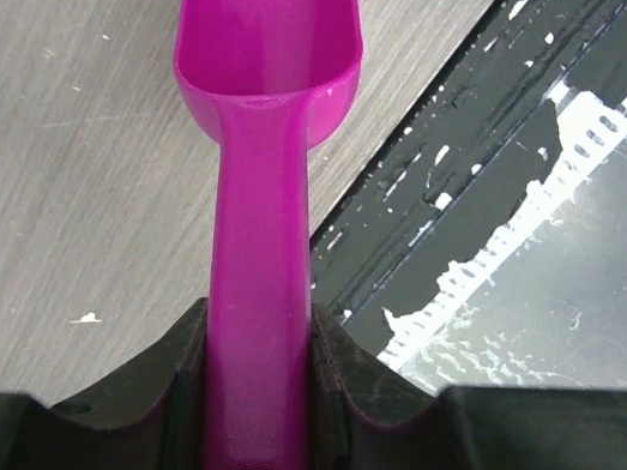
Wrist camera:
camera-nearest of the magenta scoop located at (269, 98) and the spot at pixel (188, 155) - The magenta scoop located at (269, 98).
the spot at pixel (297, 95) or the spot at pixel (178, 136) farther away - The spot at pixel (178, 136).
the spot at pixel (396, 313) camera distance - 403 millimetres.
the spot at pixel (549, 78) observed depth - 333 millimetres.
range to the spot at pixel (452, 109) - 334 millimetres.
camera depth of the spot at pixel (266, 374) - 106 millimetres.
